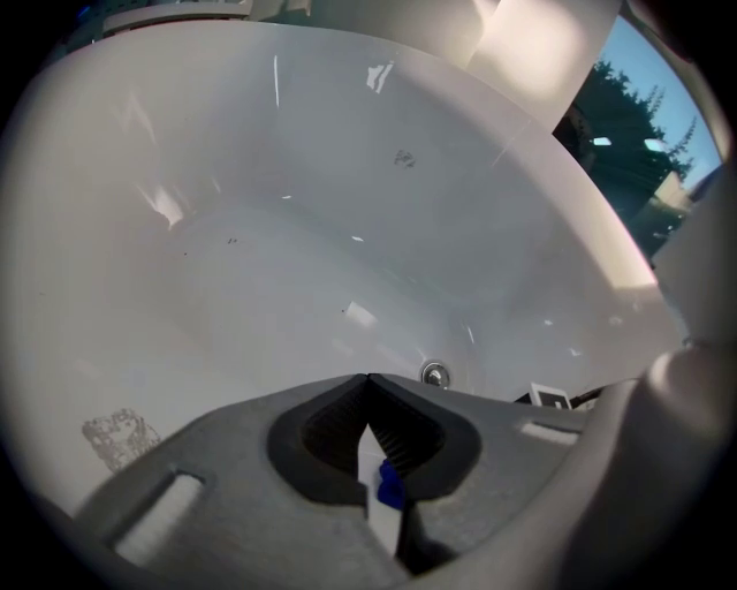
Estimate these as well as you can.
the spot at (255,363) depth from viewpoint: 10.6 inches
depth to the spot at (232,292): 11.5 inches
the spot at (229,332) depth (from camera): 10.6 inches
est. distance the spot at (310,221) to the spot at (294,327): 9.5 inches
the spot at (294,327) camera depth: 12.2 inches
camera range to the spot at (310,221): 14.7 inches
